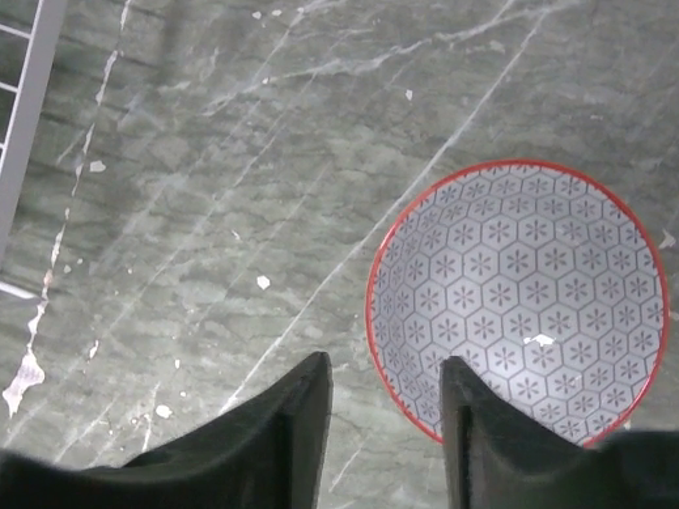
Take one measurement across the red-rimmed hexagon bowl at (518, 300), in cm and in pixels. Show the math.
Real size ~ 11.7 cm
Opposite edges: (365, 297), (667, 306)
Size in the image = sqrt((667 - 365)**2 + (306 - 297)**2) = 302 px
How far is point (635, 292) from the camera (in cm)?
20.9
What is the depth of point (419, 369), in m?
0.23
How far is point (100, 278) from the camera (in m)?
0.29
